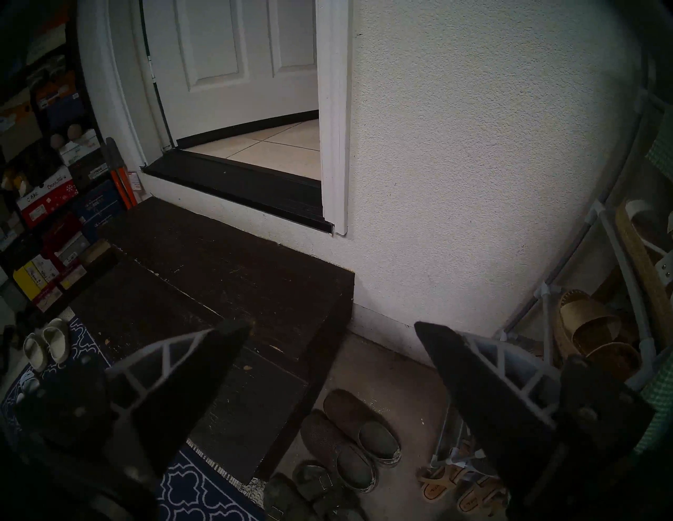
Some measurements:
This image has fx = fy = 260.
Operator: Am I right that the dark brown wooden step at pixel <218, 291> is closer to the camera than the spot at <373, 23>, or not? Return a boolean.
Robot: false
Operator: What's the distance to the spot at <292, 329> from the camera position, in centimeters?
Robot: Its depth is about 55.9 cm.
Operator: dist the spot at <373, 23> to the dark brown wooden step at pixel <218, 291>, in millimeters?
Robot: They're about 636 mm apart.
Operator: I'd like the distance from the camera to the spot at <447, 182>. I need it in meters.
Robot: About 0.417 m.
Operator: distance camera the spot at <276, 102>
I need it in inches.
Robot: I'd say 41.5 in.
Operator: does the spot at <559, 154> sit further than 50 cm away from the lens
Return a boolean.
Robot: false
